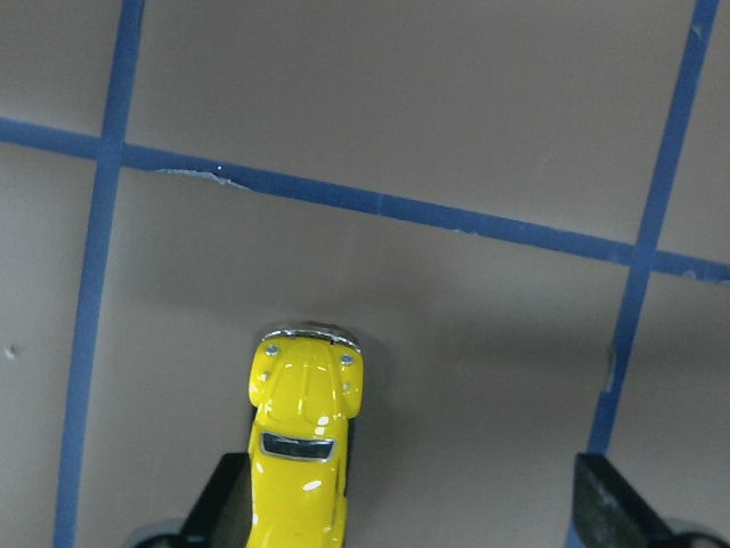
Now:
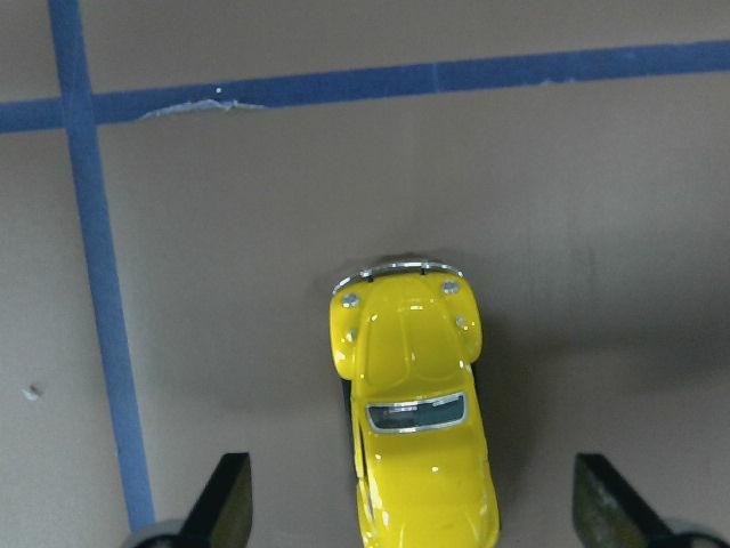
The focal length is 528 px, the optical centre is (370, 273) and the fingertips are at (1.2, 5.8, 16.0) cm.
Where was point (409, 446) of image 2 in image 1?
[285, 470]
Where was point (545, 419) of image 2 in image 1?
[398, 470]
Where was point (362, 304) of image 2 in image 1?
[279, 355]
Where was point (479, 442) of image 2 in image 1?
[338, 478]
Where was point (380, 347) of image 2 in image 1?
[283, 390]
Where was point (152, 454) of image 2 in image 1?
[91, 425]
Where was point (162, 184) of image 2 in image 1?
[158, 223]
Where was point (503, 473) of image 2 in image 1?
[357, 504]
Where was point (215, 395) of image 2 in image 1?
[152, 392]
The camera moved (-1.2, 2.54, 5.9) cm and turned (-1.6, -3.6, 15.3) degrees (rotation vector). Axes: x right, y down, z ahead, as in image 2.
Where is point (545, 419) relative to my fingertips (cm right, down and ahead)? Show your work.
Same point in image 1: (398, 470)
Lens distortion: small
Corrected for the turn = (398, 470) rotated by (1.6, 3.6, -15.3) degrees = (480, 436)
Shift in x = 480 - 545 = -65 px
Pixels from centre = 480 - 370 = 110 px
Depth = (focal length * move right - pixels from centre * move ahead) / shift = (528 * (-1.2) - 110 * 5.9) / (-65) = (-633.6 - 649) / (-65) = -1282.6 / (-65) = 19.7 cm
Right of the camera = (x - centre x) * depth / focal length = (545 - 370) * 19.7 / 528 = 6.5 cm
Down from the camera = (y - centre y) * depth / focal length = (419 - 273) * 19.7 / 528 = 5.4 cm
From the fingertips = (right, down, depth) - fingertips = (6.5, 5.4, 19.7) - (1.2, 5.8, 16.0) = (5.3, -0.4, 3.7) cm
Between the fingers? no
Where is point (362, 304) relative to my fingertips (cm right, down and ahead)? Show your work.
Same point in image 1: (279, 355)
Lens distortion: small
Corrected for the turn = (279, 355) rotated by (1.6, 3.6, -15.3) degrees = (335, 356)
Shift in y = 356 - 304 = 52 px
Pixels from centre = 356 - 273 = 83 px
Depth = (focal length * move down - pixels from centre * move ahead) / shift = (528 * 2.54 - 83 * 5.9) / 52 = (1341.12 - 489.7) / 52 = 851.42 / 52 = 16.4 cm
Right of the camera = (x - centre x) * depth / focal length = (362 - 370) * 16.4 / 528 = -0.2 cm
Down from the camera = (y - centre y) * depth / focal length = (304 - 273) * 16.4 / 528 = 1.0 cm
From the fingertips = (right, down, depth) - fingertips = (-0.2, 1.0, 16.4) - (1.2, 5.8, 16.0) = (-1.4, -4.8, 0.4) cm
Between the fingers? no
